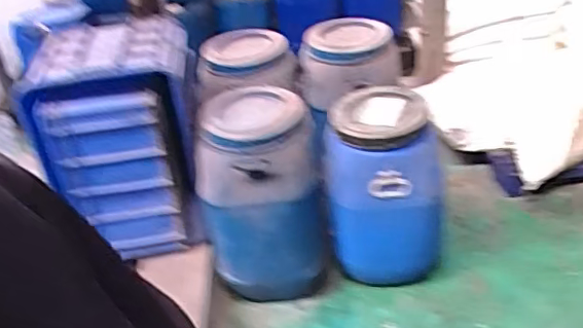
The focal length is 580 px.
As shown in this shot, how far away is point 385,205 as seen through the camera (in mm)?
1628

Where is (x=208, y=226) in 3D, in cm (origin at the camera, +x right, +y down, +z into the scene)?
(-23.1, 17.3, 161.3)

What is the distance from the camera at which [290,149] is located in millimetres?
1518

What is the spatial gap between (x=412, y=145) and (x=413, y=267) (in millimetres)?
414

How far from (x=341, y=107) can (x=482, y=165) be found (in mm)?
775

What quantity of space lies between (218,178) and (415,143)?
544 mm

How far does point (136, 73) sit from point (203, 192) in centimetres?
35.6

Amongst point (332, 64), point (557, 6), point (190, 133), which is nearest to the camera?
point (190, 133)

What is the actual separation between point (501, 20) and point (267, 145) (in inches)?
61.03

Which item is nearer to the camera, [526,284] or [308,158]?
[308,158]

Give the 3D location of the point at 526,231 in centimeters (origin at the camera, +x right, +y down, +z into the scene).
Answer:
(80.8, 23.2, 198.9)

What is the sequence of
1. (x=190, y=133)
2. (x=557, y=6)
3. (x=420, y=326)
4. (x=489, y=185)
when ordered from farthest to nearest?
(x=557, y=6) > (x=489, y=185) > (x=420, y=326) > (x=190, y=133)

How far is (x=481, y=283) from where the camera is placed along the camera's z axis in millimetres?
1796

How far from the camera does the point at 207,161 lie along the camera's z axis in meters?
1.527

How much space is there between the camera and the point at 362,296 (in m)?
1.832

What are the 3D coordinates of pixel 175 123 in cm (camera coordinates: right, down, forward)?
(-30.2, -10.4, 150.5)

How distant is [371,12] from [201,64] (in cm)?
108.8

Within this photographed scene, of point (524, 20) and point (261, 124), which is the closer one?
point (261, 124)

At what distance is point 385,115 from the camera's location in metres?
1.674

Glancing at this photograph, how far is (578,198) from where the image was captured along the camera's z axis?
2.127 metres

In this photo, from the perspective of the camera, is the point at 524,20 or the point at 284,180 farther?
the point at 524,20

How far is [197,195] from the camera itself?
61.96 inches

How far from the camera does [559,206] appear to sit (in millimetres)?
2105
